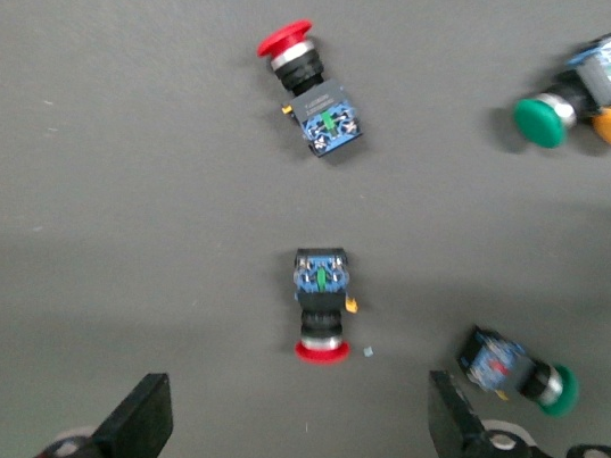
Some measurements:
<question>Of the two ends of the x-interval covering the green-capped button at (542, 123) and the red-capped button at (322, 310), which, right or left, is set by the red-capped button at (322, 310)? Return JSON.</question>
<answer>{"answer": "left"}</answer>
<question>With the origin at the red-capped button at (322, 310) and x increasing to the left in the image, is the green-capped button at (542, 123)'s x coordinate positive or negative? Return JSON.</question>
<answer>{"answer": "negative"}</answer>
<question>With a gradient filter shading the lower part of the frame, which of the red-capped button at (322, 310) or the green-capped button at (542, 123) receives heavier shading? Return JSON.</question>
<answer>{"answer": "the red-capped button"}</answer>
